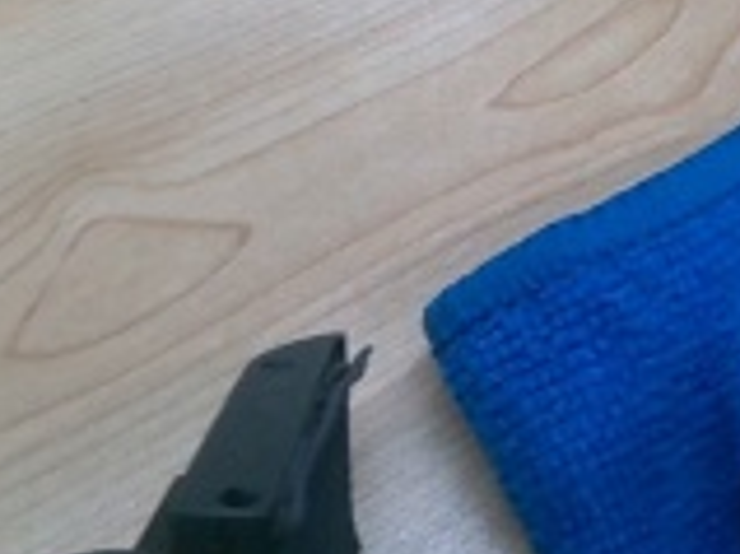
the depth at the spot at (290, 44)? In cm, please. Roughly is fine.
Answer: 14
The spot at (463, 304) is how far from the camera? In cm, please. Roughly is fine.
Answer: 10
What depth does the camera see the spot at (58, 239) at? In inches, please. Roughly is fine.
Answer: 5
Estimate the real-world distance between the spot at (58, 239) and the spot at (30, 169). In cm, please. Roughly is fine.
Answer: 1
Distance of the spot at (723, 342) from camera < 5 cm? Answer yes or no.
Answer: no
